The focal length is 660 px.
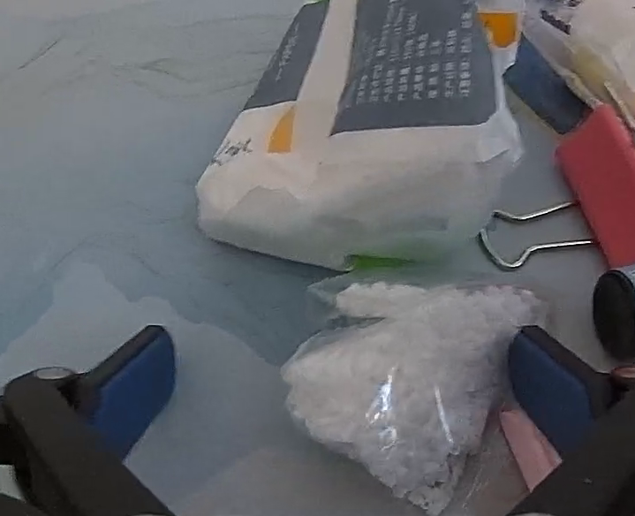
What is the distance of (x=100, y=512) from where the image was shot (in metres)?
0.067

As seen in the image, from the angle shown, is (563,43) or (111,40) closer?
(563,43)

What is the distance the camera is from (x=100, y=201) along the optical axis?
186 mm

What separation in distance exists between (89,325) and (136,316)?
0.042 feet

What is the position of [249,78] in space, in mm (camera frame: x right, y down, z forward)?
(-23, -59, 212)

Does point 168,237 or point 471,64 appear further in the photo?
point 168,237

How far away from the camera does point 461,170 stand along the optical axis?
129mm

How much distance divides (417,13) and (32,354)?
0.415ft

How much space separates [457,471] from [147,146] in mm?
129

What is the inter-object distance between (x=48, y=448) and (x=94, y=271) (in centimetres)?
10.2

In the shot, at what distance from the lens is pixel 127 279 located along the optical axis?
0.173 m

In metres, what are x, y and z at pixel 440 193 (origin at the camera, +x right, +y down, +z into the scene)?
(0.025, -0.013, 0.135)

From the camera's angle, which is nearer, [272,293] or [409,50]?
[409,50]

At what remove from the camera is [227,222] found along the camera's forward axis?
0.162 metres

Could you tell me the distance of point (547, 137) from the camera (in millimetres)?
199

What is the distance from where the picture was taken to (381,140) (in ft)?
0.438

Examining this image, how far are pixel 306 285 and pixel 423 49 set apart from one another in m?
0.069

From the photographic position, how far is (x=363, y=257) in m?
0.162

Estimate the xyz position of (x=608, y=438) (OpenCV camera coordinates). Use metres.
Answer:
(0.037, 0.024, 0.078)

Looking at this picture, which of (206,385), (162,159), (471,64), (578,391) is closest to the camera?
(578,391)

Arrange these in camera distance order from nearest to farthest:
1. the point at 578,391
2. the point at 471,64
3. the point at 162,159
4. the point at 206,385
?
the point at 578,391
the point at 471,64
the point at 206,385
the point at 162,159

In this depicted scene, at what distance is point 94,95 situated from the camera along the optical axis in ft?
0.680

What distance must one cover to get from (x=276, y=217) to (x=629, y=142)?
9.8cm
